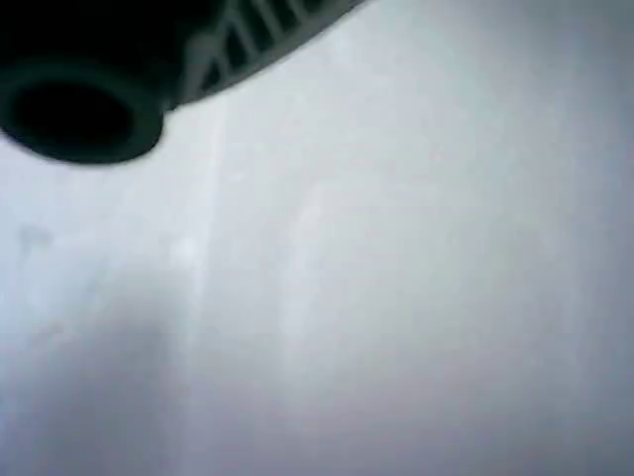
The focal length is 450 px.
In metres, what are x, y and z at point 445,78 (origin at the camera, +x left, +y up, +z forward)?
(-0.025, 0.028, 0.083)

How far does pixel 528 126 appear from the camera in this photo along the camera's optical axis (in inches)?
3.39

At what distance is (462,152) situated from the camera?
81 mm

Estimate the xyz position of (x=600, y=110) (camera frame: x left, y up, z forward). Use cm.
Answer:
(-5.8, 2.4, 9.1)

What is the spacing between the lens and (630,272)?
0.09m

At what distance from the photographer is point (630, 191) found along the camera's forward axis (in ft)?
0.29

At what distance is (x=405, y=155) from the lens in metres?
0.08

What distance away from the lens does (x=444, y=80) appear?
0.273 feet

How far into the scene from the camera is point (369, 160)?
76 mm

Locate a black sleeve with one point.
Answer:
(81,111)

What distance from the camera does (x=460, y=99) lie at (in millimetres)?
83
